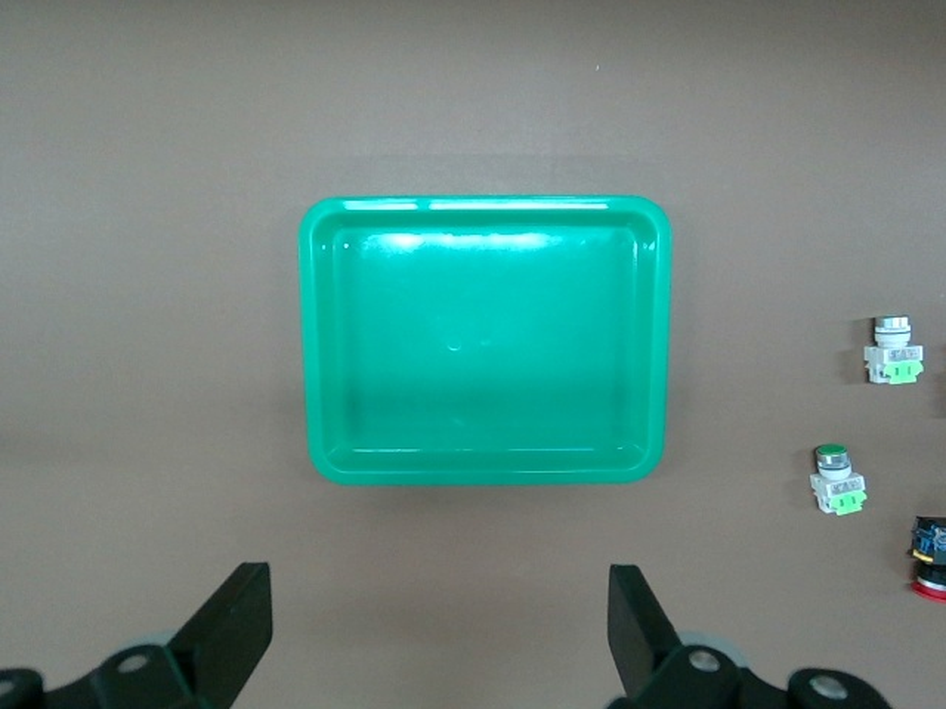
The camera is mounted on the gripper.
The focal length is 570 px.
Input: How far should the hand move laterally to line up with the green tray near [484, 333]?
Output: Right: 16 millimetres
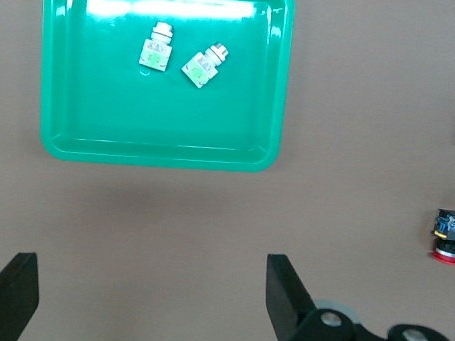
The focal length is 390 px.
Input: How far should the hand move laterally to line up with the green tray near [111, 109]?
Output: Left: 86 millimetres
